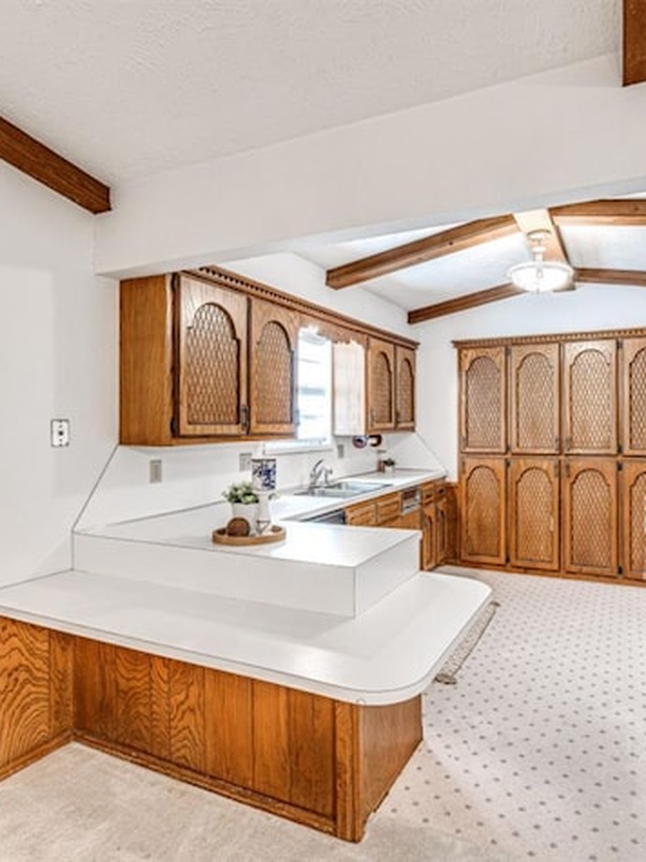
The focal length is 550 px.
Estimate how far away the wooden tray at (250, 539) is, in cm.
233.2
